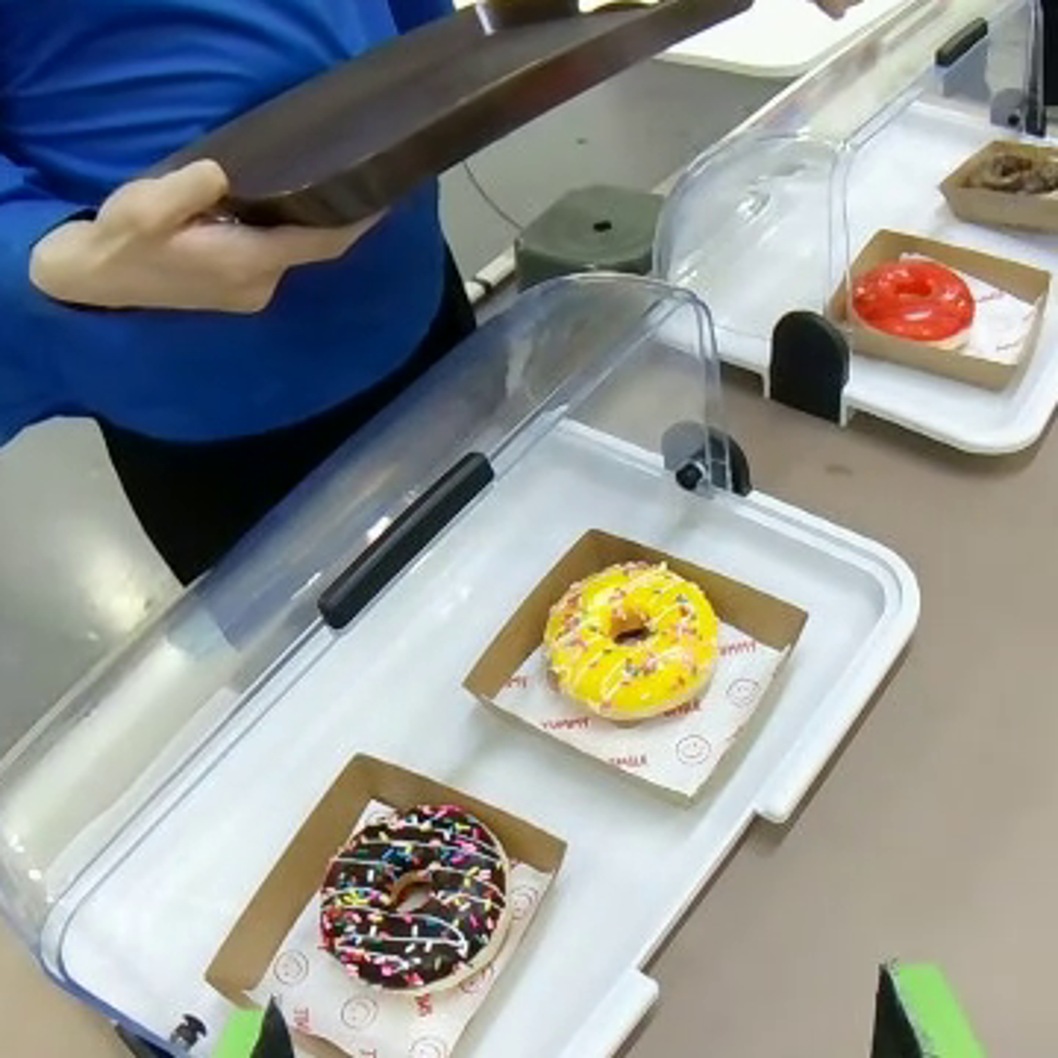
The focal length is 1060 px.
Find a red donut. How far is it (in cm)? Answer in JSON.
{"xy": [915, 301], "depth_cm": 68.2}
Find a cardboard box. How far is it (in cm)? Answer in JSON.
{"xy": [745, 609], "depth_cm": 57.8}
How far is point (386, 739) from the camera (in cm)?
58.4
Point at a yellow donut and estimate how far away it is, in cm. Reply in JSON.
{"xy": [636, 627], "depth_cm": 57.4}
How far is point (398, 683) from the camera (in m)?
0.604
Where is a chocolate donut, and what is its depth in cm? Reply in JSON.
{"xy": [412, 903], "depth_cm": 49.2}
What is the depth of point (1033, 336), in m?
0.674
